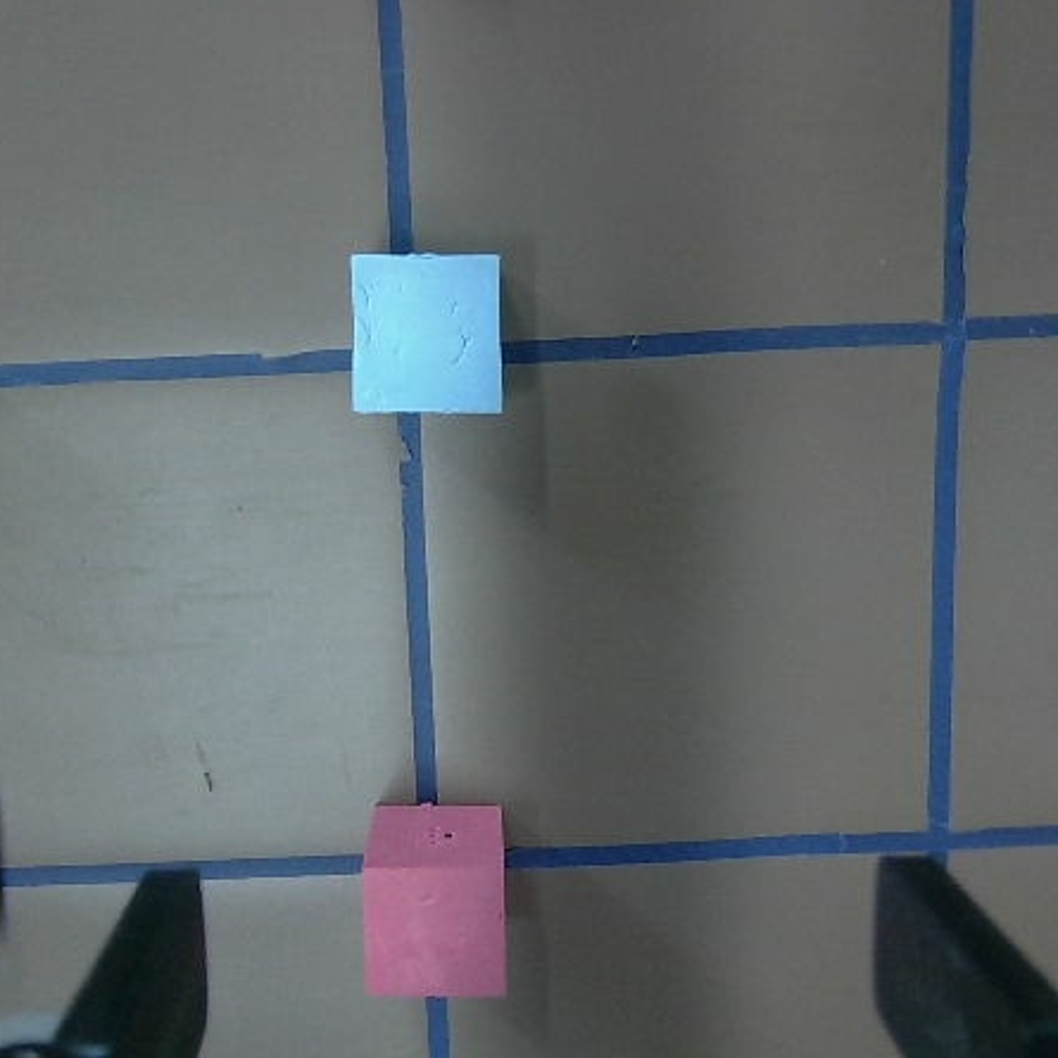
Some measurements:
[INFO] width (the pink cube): 2.4in
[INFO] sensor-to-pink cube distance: 18.8in
